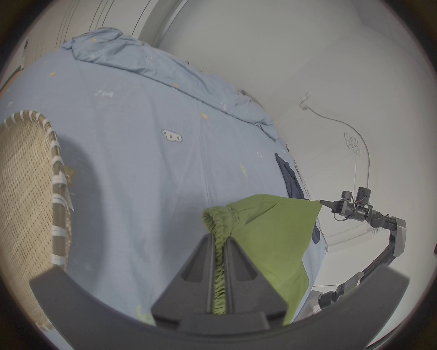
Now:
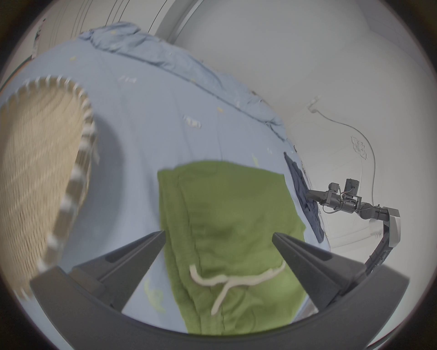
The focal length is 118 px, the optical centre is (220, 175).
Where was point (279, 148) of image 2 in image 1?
[270, 150]
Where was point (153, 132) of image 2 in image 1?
[130, 156]
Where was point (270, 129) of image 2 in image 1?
[260, 130]
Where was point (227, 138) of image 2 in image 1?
[212, 148]
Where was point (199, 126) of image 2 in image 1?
[180, 140]
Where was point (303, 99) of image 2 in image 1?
[293, 96]
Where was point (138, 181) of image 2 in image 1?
[117, 214]
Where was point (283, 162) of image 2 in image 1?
[274, 166]
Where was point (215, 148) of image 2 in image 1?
[198, 163]
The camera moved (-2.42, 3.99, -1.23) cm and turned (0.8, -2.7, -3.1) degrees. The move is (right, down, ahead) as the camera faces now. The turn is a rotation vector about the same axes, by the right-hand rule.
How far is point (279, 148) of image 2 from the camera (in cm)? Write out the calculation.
Same point in image 1: (270, 150)
Lens distortion: too large to triangulate
Estimated depth ≈ 68.9 cm
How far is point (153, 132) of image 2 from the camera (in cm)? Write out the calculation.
Same point in image 1: (130, 156)
Lens distortion: too large to triangulate
Estimated depth ≈ 19.6 cm
